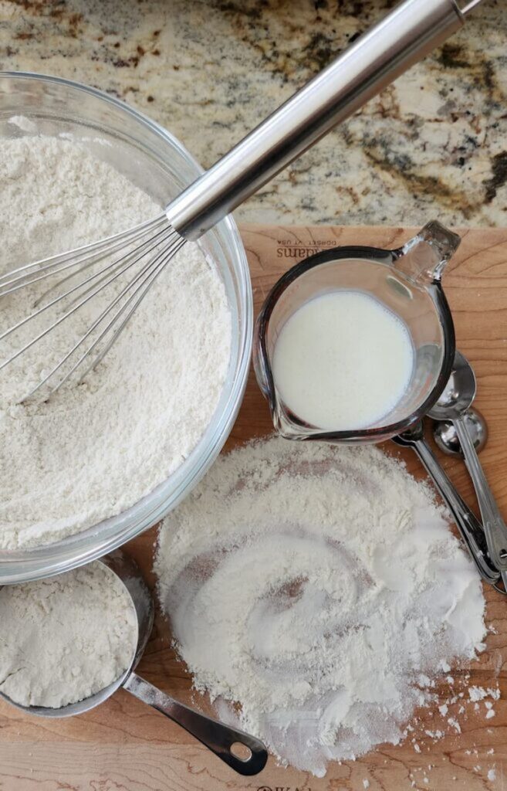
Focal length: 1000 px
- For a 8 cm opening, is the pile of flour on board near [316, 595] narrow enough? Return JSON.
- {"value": false}
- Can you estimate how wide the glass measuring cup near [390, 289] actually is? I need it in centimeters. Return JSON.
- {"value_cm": 8.9}
